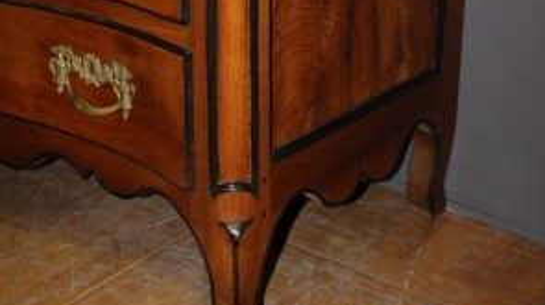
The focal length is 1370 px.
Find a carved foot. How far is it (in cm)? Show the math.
Position in the image: (425, 170)
Edge pixels: (423, 124), (433, 215)
Size in the image = sqrt((433 - 423)^2 + (215 - 124)^2) = 92 px
True size: about 14.6 cm
Depth = focal length * true size / size in the image = 1370 * 14.6 / 92 = 217.4 cm
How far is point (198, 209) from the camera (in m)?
1.799
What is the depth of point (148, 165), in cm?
185.0
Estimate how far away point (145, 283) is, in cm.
199.8
